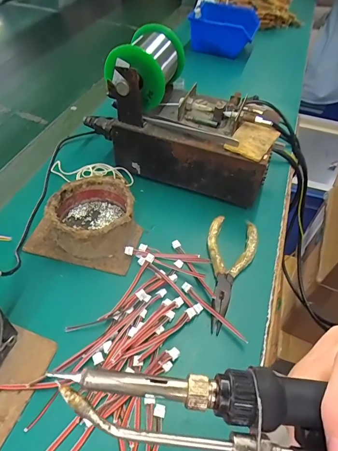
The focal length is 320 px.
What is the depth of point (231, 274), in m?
0.312
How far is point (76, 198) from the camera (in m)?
0.310
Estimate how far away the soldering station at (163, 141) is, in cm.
38.6
